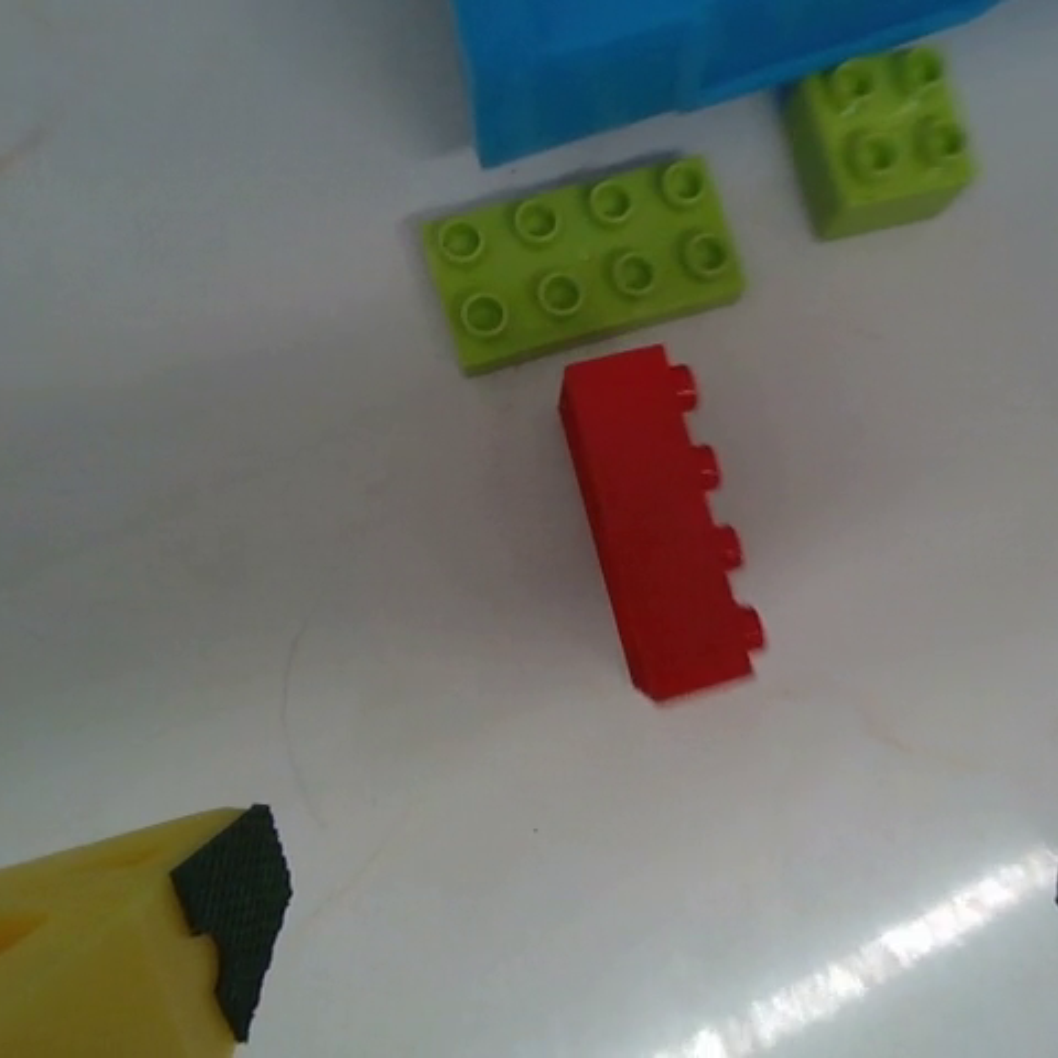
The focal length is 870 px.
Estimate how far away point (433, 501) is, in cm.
18.1
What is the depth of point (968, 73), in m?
0.205
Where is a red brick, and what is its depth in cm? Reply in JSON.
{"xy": [657, 525], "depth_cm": 15.6}
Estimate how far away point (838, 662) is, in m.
0.190
